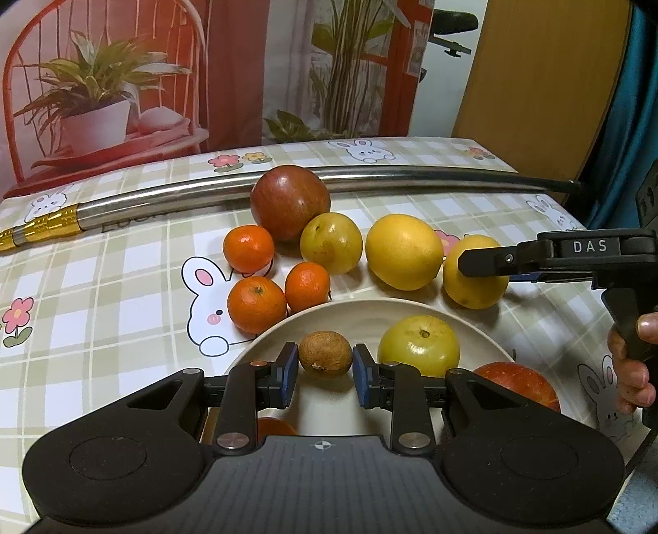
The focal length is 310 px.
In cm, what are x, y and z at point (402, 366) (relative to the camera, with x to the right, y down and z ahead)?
(2.9, 3.3, 10.8)

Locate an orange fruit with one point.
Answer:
(274, 425)

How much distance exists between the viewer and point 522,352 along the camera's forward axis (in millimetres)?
203

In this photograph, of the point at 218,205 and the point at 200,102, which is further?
the point at 200,102

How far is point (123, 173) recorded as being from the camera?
0.326 m

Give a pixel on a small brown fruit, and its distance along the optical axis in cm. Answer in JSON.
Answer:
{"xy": [325, 353], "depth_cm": 14.0}

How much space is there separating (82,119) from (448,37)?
1.013 metres

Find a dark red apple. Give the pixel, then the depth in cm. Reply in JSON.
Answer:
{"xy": [290, 201], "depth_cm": 22.1}

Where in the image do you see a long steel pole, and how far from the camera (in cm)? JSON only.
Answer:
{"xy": [370, 175], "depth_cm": 31.3}

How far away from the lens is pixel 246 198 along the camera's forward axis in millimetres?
290

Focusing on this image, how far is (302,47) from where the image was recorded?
467 millimetres

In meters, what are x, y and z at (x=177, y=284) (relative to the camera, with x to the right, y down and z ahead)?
(-0.110, 0.006, 0.213)

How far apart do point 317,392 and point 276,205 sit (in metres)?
0.134

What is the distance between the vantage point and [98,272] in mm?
208

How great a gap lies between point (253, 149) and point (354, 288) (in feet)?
0.892

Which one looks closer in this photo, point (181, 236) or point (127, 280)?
point (127, 280)

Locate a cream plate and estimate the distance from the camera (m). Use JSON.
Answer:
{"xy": [362, 316], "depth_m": 0.186}

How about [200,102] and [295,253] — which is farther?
[200,102]

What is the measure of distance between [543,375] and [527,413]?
0.599 ft

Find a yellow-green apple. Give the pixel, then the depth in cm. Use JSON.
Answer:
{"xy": [331, 242], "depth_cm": 20.9}

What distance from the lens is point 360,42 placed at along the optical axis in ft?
1.616

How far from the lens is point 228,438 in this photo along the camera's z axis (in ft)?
0.200

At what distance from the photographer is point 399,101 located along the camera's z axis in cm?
63.2
